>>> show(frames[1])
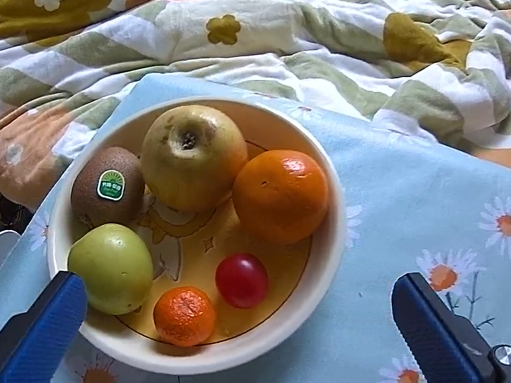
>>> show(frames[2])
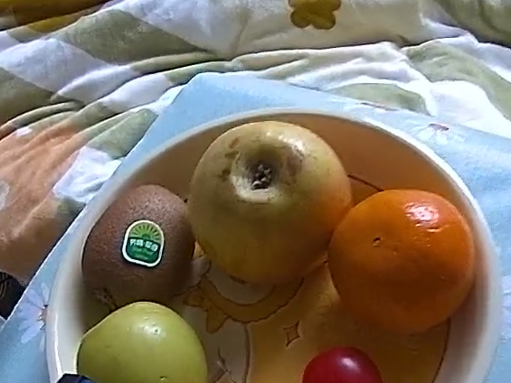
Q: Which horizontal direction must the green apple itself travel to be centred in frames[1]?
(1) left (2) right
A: 2
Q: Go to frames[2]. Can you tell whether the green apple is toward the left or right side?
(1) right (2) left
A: 2
